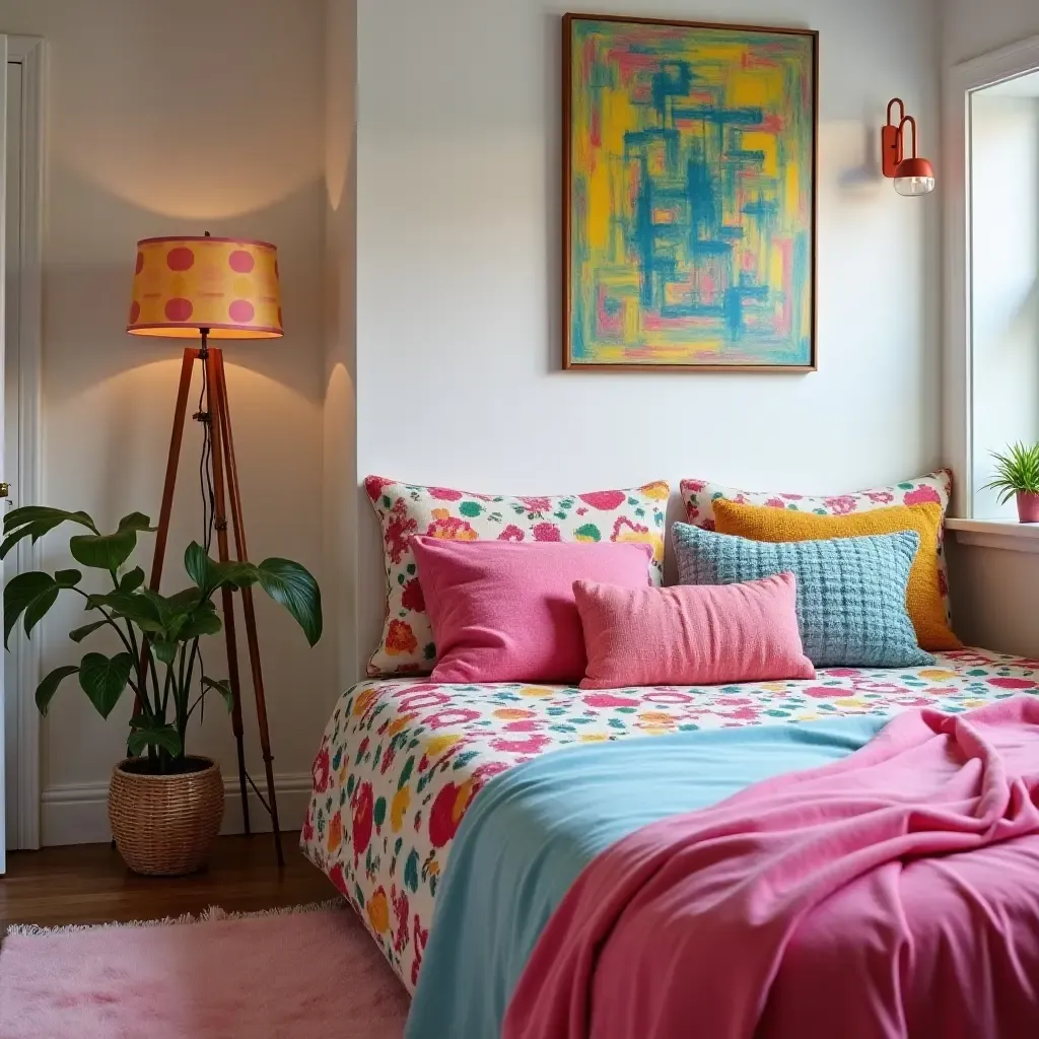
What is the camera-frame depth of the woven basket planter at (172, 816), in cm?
324.2
